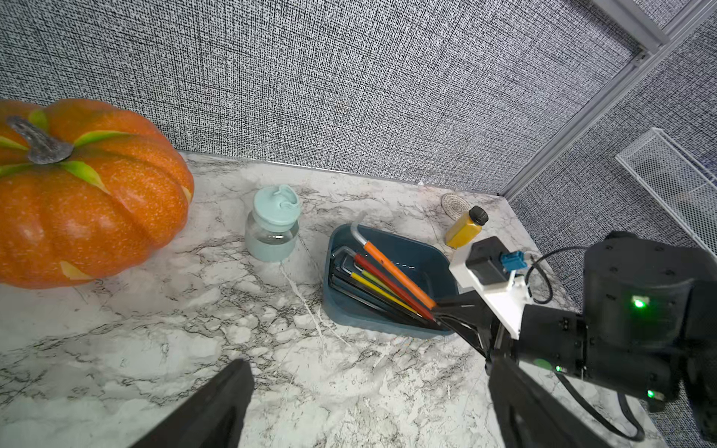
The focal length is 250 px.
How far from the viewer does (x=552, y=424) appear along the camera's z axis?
6.4 cm

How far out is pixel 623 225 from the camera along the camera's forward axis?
0.622 metres

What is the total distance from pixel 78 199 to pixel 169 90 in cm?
27.4

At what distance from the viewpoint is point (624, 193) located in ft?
2.052

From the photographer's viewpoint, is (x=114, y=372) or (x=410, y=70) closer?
(x=114, y=372)

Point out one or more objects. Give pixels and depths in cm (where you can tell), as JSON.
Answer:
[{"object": "box", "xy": [350, 314]}, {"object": "pumpkin", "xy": [86, 193], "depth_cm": 24.7}, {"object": "jar", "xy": [273, 229], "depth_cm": 35.4}]

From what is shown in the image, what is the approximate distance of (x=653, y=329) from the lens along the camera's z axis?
0.172 m

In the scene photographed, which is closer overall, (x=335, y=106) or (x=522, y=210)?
(x=335, y=106)

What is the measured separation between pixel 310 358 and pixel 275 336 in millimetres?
58

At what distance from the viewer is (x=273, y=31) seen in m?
0.405

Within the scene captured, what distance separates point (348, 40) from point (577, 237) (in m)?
0.758

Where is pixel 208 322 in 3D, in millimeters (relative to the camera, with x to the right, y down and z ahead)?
(-208, 119, 332)

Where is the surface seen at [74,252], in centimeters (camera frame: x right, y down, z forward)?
(-28.2, 2.2, 24.2)

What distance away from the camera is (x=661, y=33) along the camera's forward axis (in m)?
0.533

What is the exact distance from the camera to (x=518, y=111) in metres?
0.647

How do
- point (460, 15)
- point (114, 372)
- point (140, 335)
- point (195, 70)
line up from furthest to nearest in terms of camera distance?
point (460, 15) > point (195, 70) > point (140, 335) > point (114, 372)

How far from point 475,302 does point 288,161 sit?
0.481 meters

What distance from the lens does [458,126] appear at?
633 millimetres
